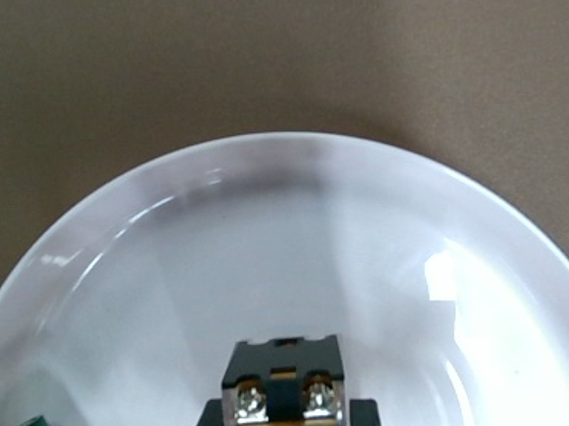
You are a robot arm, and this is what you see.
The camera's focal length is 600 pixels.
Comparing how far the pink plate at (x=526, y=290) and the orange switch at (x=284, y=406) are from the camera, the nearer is the orange switch.
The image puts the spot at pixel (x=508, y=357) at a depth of 15.8 cm.
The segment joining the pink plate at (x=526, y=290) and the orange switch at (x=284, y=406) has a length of 7.4 cm.
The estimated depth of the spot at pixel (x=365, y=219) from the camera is 15.7 cm.
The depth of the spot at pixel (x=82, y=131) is 17.2 cm.
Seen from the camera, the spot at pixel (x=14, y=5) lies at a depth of 17.2 cm.
